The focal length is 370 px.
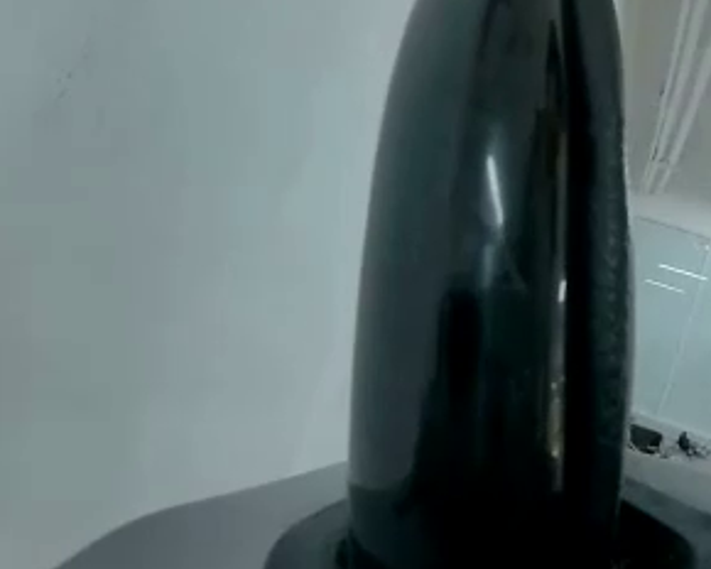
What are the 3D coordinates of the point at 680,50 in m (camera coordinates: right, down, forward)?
(1.833, -1.472, 1.390)

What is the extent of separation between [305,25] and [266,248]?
0.242 m

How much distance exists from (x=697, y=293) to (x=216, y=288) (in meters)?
4.582

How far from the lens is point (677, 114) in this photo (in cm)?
195.3

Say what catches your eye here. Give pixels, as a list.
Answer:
- white wall [38,126]
- backrest [491,275]

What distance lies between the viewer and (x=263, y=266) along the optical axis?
17.35 inches

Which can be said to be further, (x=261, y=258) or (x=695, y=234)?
(x=695, y=234)

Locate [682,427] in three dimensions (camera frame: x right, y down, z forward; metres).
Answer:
(3.465, 1.748, 2.902)

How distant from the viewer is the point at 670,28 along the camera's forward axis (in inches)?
71.12

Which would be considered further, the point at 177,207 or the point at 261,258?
the point at 261,258

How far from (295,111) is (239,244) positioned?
0.151m

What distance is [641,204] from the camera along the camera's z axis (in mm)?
3339

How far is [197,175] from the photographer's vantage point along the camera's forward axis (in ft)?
1.139

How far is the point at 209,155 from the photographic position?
348 millimetres

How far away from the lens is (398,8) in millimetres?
423

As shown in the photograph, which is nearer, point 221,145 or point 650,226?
point 221,145

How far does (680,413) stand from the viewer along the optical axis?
9.628ft

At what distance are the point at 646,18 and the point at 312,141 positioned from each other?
328.8 centimetres
